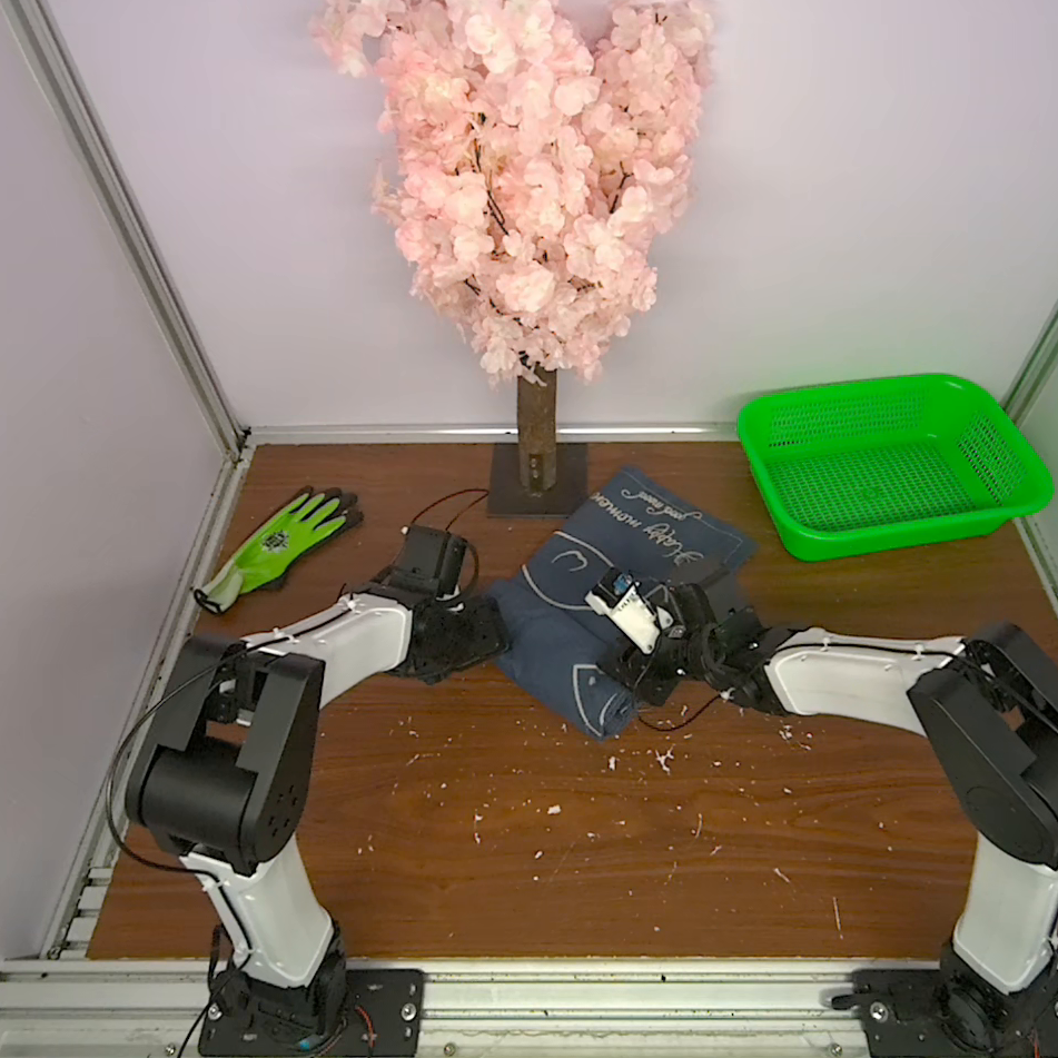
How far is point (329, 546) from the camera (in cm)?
110.1
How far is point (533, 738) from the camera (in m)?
0.928
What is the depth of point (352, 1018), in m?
0.747
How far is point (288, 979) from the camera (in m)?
0.624
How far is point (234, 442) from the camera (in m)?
1.254
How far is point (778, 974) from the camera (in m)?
0.782
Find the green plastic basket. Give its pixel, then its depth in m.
(897, 463), 1.186 m
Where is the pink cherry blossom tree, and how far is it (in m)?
(526, 146), 0.680 m
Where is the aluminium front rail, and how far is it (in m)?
(526, 1015), 0.761 m
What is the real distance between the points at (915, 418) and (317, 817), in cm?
97.9
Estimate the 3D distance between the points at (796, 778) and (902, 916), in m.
0.162
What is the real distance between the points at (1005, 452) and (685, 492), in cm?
44.0
